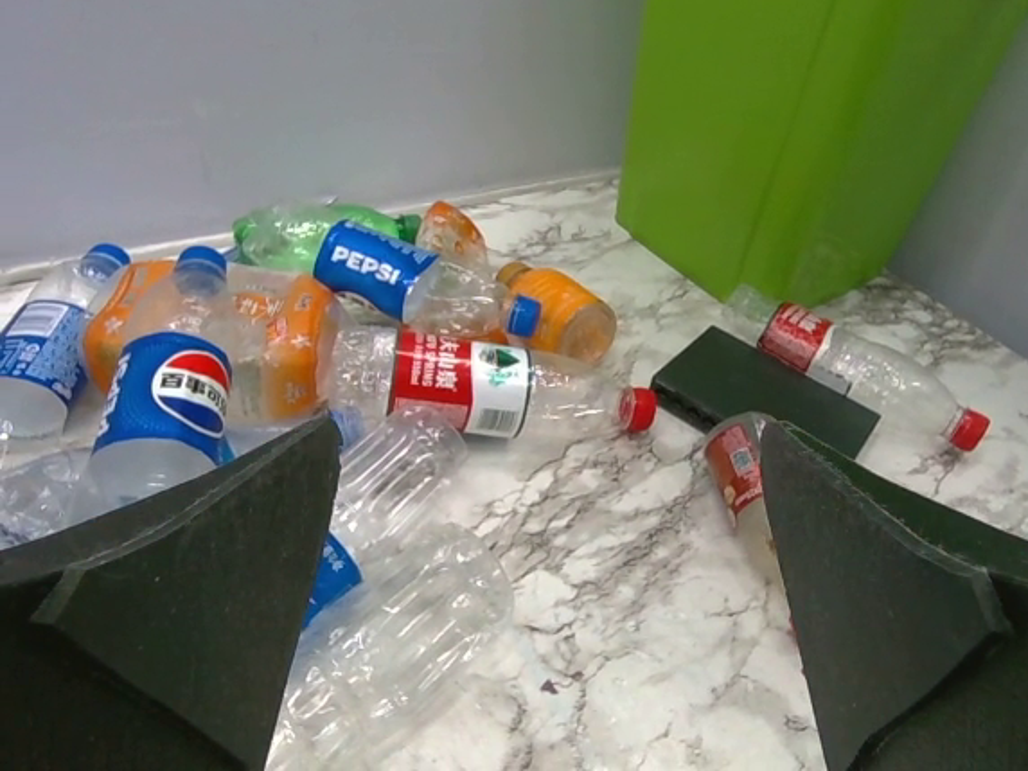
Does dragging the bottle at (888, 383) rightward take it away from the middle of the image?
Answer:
yes
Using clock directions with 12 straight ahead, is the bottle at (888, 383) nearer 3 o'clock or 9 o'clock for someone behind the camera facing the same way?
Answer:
3 o'clock
